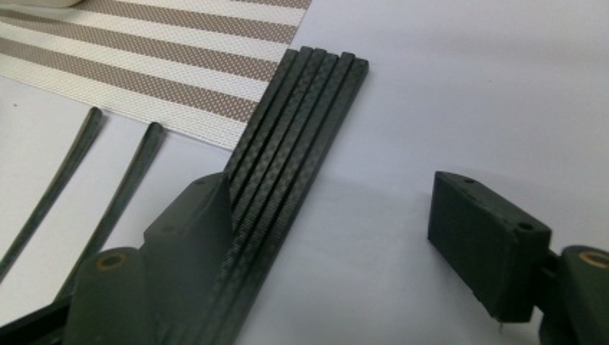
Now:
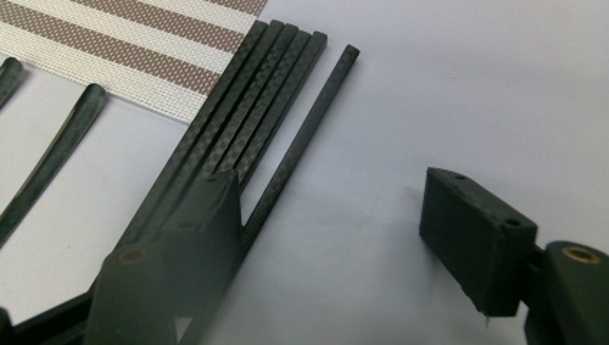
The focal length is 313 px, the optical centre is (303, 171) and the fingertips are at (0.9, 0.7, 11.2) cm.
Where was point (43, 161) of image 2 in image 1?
[119, 191]
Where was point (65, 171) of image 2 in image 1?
[135, 199]
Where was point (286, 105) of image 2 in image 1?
[319, 126]
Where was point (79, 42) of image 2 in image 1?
[143, 87]
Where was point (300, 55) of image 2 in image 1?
[330, 76]
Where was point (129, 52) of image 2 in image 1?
[182, 91]
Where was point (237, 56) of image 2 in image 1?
[272, 84]
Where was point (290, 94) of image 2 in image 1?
[323, 114]
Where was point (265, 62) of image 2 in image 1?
[296, 87]
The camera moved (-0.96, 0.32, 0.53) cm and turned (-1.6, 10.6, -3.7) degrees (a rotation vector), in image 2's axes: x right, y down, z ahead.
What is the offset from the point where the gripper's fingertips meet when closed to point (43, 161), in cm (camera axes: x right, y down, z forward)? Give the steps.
Match in image 1: (119, 191)
Lens distortion: small
Corrected for the turn = (119, 191) rotated by (1.6, -10.6, 3.7) degrees = (30, 169)
Parallax in x = 30 - 43 = -13 px
Pixels from centre = 30 - 303 = -273 px
Depth = (focal length × move right - pixels from centre × move ahead) / parallax = (313 × (-0.96) - (-273) × 0.53) / (-13) = (-300.48 - (-144.69)) / (-13) = -155.79 / (-13) = 12.0 cm
Right of the camera = (x - centre x) × depth / focal length = (43 - 303) × 12.0 / 313 = -10.0 cm
Down from the camera = (y - centre y) × depth / focal length = (161 - 171) × 12.0 / 313 = -0.4 cm
From the fingertips = (right, down, depth) - fingertips = (-10.0, -0.4, 12.0) - (0.9, 0.7, 11.2) = (-10.9, -1.1, 0.8) cm
Is that point where the fingertips would close? no
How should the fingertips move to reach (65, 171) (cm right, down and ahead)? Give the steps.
Match in image 1: (135, 199)
Lens distortion: small
Corrected for the turn = (135, 199) rotated by (1.6, -10.6, 3.7) degrees = (50, 179)
Parallax in x = 50 - 65 = -15 px
Pixels from centre = 50 - 303 = -253 px
Depth = (focal length × move right - pixels from centre × move ahead) / parallax = (313 × (-0.96) - (-253) × 0.53) / (-15) = (-300.48 - (-134.09)) / (-15) = -166.39 / (-15) = 11.1 cm
Right of the camera ≈ -8.6 cm
Down from the camera ≈ 0.0 cm
From the fingertips = (right, down, depth) - fingertips = (-8.6, 0.0, 11.1) - (0.9, 0.7, 11.2) = (-9.5, -0.7, -0.1) cm
Is that point where the fingertips would close? no
